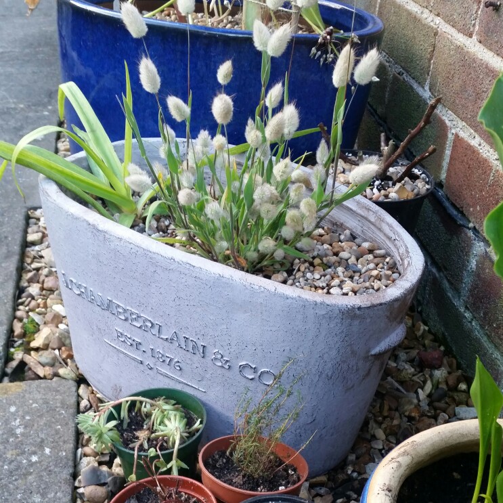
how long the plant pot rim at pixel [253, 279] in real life 39.7 cm.
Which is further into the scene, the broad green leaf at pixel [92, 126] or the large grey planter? The broad green leaf.
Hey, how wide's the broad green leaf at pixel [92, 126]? 1.9 cm.
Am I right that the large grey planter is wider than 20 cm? Yes.
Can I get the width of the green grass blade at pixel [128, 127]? 0.8 cm.
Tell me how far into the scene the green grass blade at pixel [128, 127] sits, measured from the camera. 117.5 cm.
